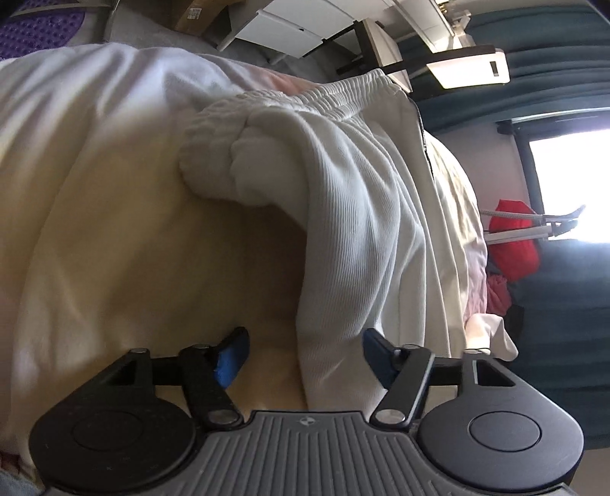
how far is the spot at pixel column 443, row 52 from the spot at pixel column 176, row 193 in real life
a) 32.7 in
b) 118.9 in
c) 50.3 in
d) 77.3 in
=> c) 50.3 in
Estimate the distance that separates the spot at pixel column 416, row 70 and the spot at pixel column 103, row 196.
a) 33.8 in
b) 74.2 in
=> b) 74.2 in
What's the length of the vector from the spot at pixel column 483, row 310 to the spot at pixel column 507, row 237?
a) 36.4 in
b) 24.3 in
c) 16.3 in
d) 54.4 in
=> b) 24.3 in
Say which is more distant from the camera: the spot at pixel column 483, row 310 or the spot at pixel column 176, row 193.
a) the spot at pixel column 176, row 193
b) the spot at pixel column 483, row 310
=> b) the spot at pixel column 483, row 310
From where the camera sits, does the spot at pixel column 416, row 70 lie nearer than the spot at pixel column 530, row 235?
a) No
b) Yes
=> a) No
Compute the depth of the spot at pixel column 443, row 52 in camera coordinates.
a) 32.6 in
b) 16.9 in
=> a) 32.6 in
Let me know the depth of the spot at pixel column 507, row 237.
a) 86.1 in
b) 59.4 in
c) 28.3 in
d) 41.0 in
=> d) 41.0 in
